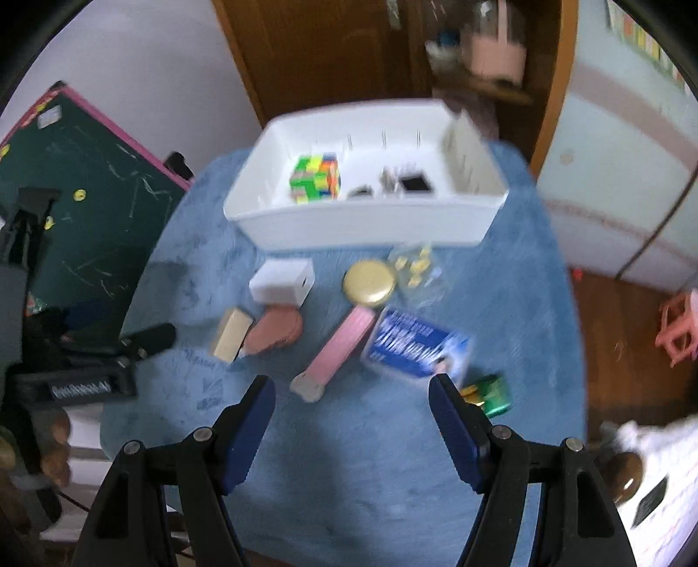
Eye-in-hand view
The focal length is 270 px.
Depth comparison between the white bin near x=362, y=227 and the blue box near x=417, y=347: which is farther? the white bin
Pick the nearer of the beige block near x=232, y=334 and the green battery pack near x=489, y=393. the green battery pack
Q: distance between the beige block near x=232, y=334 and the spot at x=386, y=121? approx. 38.6 centimeters
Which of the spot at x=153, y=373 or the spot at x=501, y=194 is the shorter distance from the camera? the spot at x=501, y=194
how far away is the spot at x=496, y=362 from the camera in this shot approx. 23.6 centimeters
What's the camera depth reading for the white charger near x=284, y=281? approx. 26.2 centimeters
